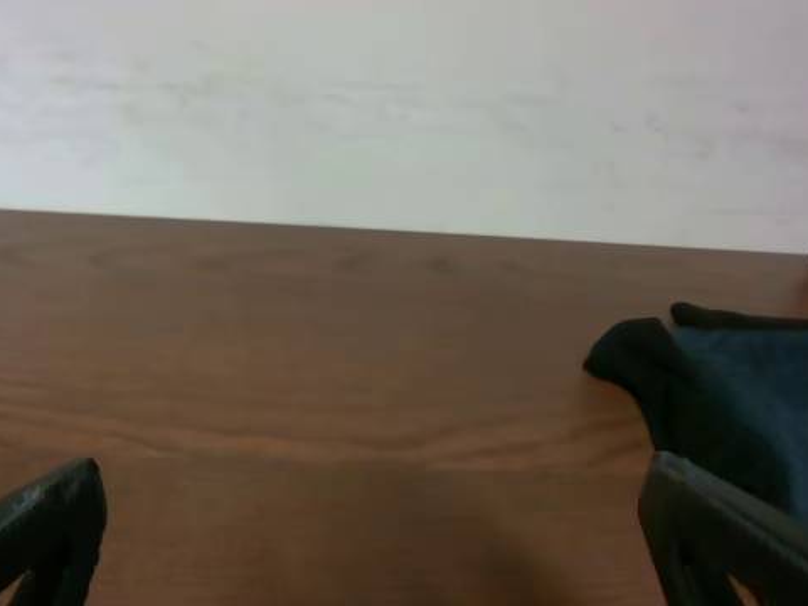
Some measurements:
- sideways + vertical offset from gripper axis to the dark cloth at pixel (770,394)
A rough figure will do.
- Right by 25cm and down by 12cm
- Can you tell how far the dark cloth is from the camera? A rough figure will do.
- 33cm
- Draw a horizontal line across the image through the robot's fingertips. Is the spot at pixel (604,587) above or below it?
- Below
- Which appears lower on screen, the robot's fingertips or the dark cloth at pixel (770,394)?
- The robot's fingertips
